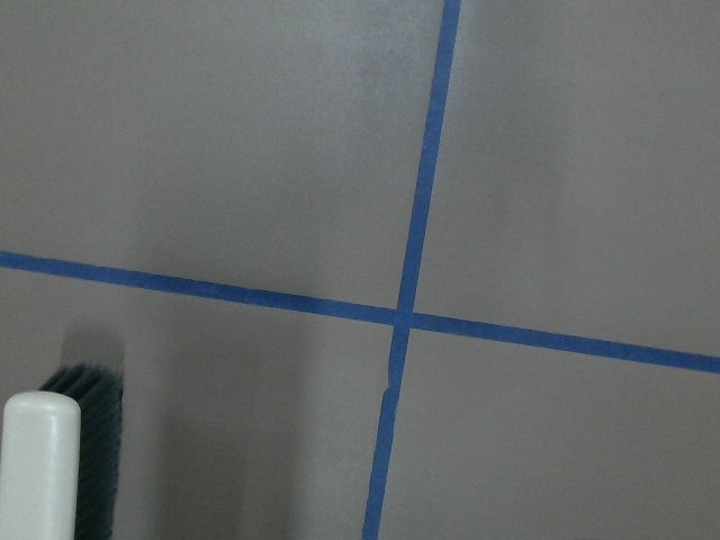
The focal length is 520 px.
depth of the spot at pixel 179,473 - 31.9 centimeters
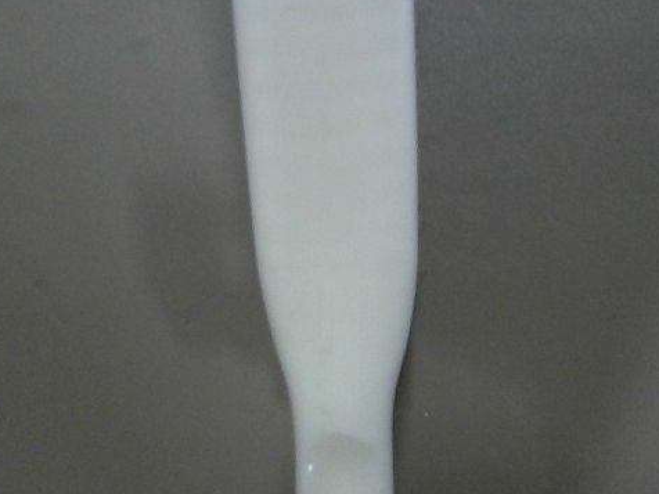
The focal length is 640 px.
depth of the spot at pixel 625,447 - 22.1 centimeters
